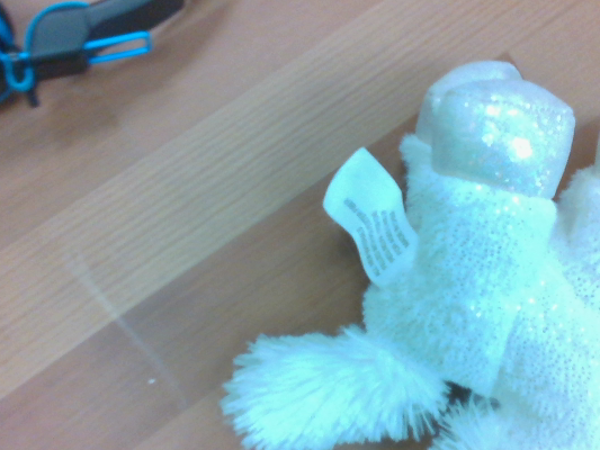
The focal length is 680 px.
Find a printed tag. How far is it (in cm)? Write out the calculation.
Position in the image: (372, 218)
Edges: (347, 232), (402, 197)
Apparent span = √((402 − 347)² + (232 − 197)²) = 65 px
Physical span ≈ 2.6 cm
Depth = focal length × physical span / apparent span = 680 × 2.6 / 65 = 27.2 cm
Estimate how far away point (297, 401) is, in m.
0.278
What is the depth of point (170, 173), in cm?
30.1
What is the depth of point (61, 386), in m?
0.292
